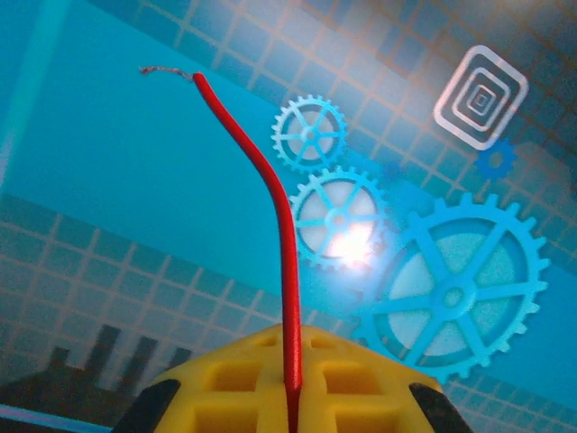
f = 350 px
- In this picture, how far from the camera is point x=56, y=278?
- ~363 millimeters
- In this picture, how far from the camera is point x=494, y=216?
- ~439 millimeters
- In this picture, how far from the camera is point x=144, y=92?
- ~324 millimeters
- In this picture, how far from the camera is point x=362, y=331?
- ~458 millimeters
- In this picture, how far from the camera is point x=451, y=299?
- ~468 millimeters
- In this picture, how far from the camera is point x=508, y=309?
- ~491 millimeters
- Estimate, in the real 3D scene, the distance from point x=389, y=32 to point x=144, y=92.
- ~245 millimeters
